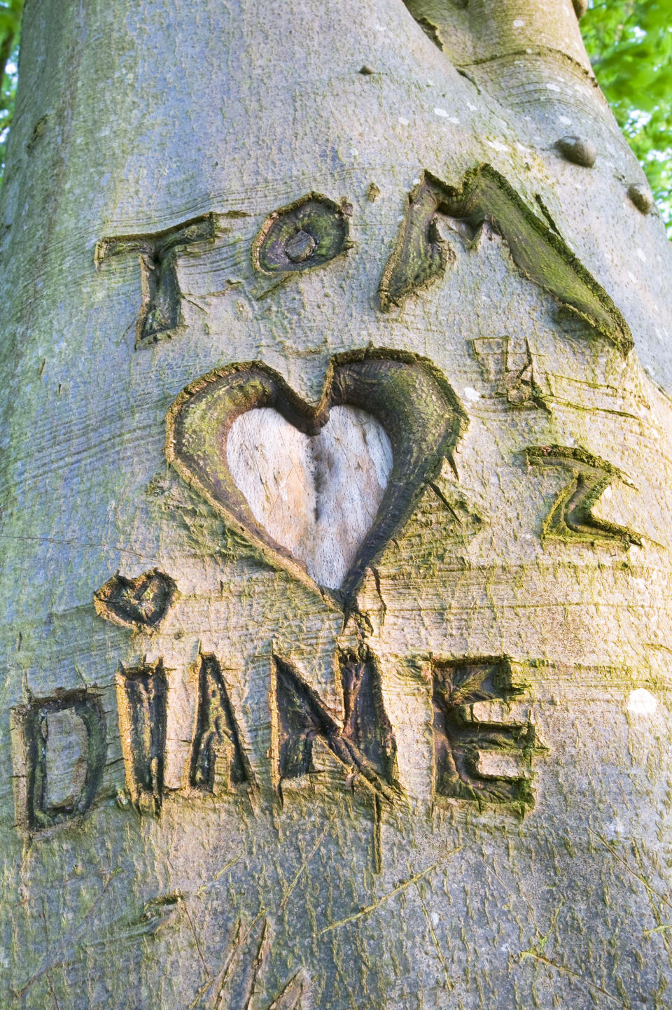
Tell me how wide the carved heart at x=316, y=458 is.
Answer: 0.159m wide.
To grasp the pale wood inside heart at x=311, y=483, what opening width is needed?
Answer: 0.098m, roughly.
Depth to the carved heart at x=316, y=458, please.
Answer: That's 0.796m.
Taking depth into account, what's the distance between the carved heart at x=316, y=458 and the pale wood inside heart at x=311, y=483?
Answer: Around 0.016m.
